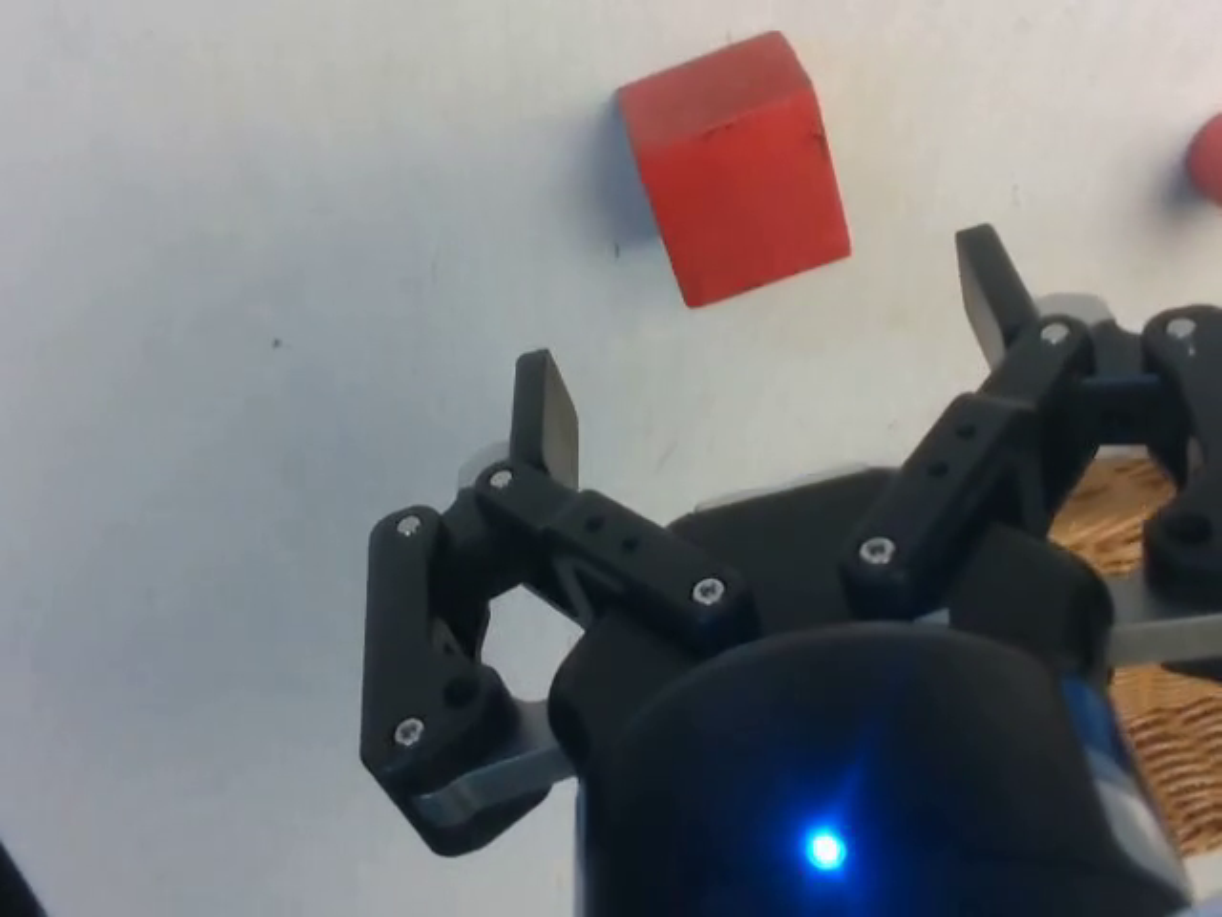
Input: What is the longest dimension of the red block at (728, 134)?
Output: 67 millimetres
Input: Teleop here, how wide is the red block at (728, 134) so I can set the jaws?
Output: 46 millimetres
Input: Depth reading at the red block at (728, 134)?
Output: 288 millimetres
